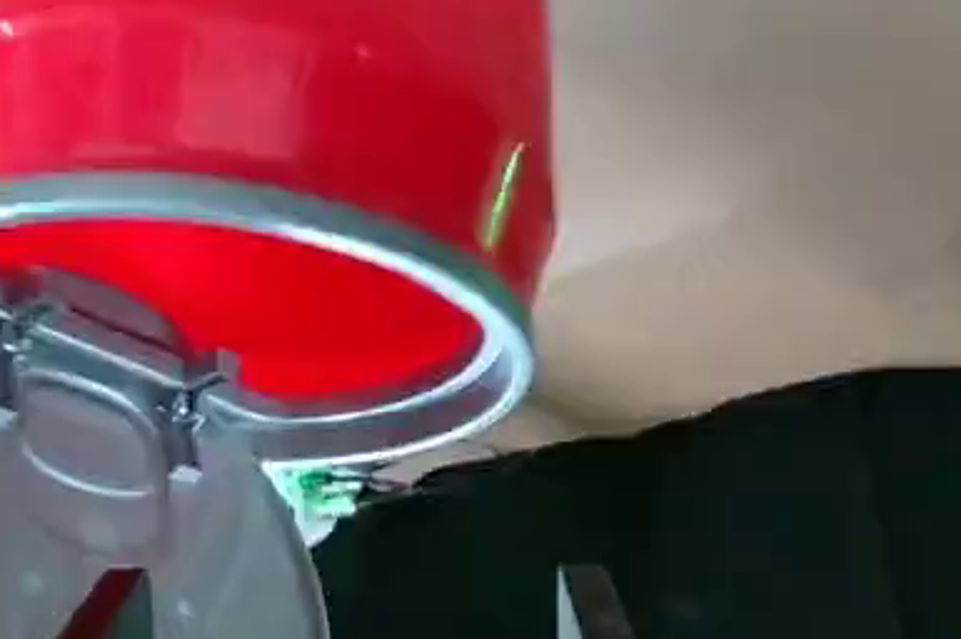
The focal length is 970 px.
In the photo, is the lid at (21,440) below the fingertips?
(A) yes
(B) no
B
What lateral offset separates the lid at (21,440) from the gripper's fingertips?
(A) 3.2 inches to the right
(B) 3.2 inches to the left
B
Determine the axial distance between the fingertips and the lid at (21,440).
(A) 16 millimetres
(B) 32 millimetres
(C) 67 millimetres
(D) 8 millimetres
C
